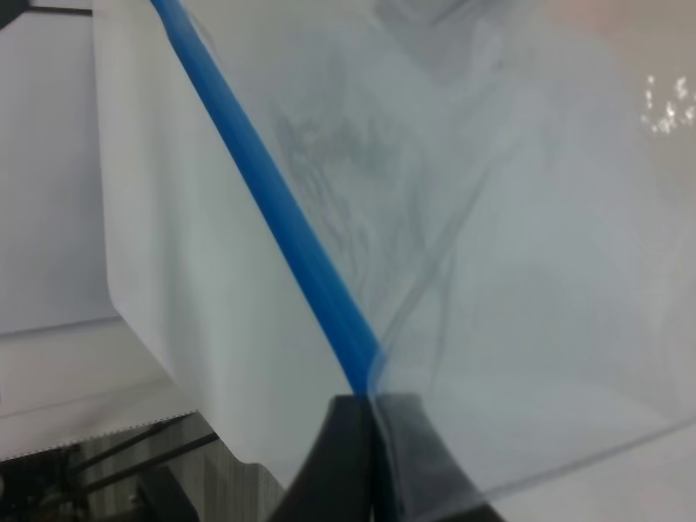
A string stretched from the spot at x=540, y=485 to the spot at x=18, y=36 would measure thirty inches.
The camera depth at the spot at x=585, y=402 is eleven inches.
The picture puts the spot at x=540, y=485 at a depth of twelve inches.
